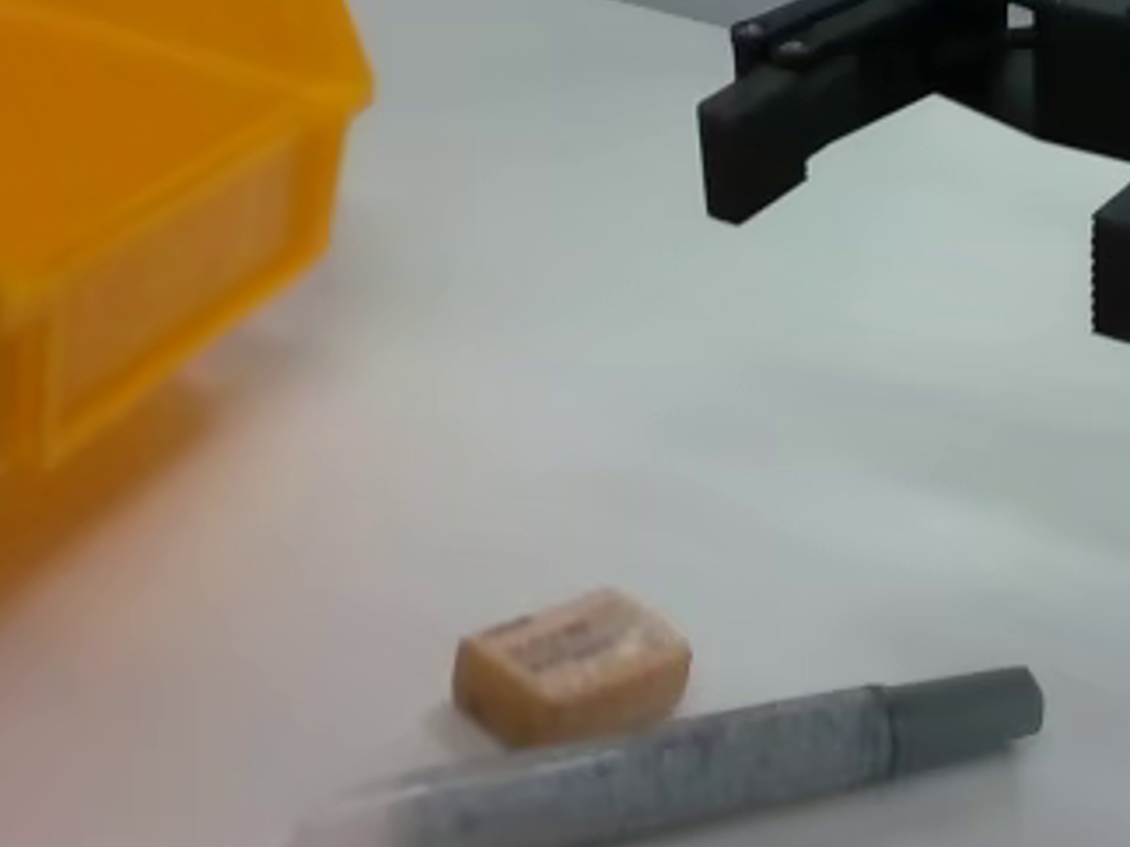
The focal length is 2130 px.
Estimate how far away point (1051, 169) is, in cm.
67.8
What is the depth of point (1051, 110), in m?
0.333
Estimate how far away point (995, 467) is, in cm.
46.0
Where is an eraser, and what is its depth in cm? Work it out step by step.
Position in the image: (592, 663)
Edge pixels: (466, 710), (679, 639)
Apparent span = √((679 − 466)² + (710 − 639)²) = 225 px
Real span ≈ 3.5 cm
Depth = focal length × real span / apparent span = 2130 × 3.5 / 225 = 33.1 cm
